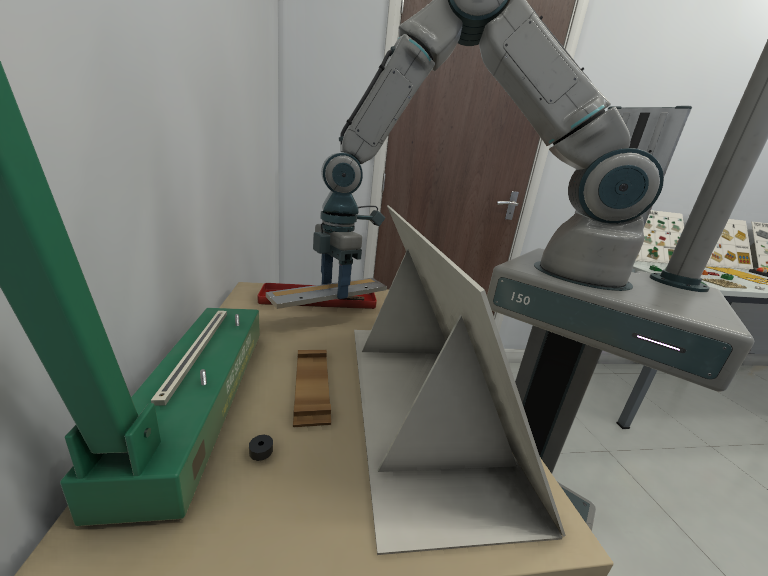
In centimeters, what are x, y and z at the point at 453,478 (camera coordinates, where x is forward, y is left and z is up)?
(37.6, -8.1, -22.2)

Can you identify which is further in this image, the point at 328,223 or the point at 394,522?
the point at 328,223

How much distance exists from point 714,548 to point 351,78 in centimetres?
230.0

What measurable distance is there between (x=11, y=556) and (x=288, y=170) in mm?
1497

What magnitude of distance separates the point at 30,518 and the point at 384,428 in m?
0.351

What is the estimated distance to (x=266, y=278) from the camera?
1369mm

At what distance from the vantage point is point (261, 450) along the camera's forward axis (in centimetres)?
36.7

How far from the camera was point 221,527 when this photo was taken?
0.993ft

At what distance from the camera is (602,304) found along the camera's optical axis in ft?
1.655

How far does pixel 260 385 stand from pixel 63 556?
24.8 centimetres

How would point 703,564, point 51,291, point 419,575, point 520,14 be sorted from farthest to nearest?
point 703,564, point 520,14, point 419,575, point 51,291

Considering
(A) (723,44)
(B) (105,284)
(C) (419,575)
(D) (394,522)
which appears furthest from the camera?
(A) (723,44)

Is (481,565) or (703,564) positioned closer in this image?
(481,565)

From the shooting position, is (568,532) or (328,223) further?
(328,223)

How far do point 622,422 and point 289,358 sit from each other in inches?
73.99

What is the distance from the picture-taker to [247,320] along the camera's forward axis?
21.57 inches

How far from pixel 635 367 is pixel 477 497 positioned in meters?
2.580

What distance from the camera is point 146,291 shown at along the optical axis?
1.506 feet

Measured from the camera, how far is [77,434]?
0.259 metres

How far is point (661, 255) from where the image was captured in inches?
70.55

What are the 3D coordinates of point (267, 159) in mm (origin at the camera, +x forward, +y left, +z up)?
(1261, 456, 503)

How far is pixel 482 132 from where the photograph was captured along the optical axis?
5.266 feet

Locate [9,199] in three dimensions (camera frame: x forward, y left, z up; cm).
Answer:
(16.4, 19.1, 4.5)
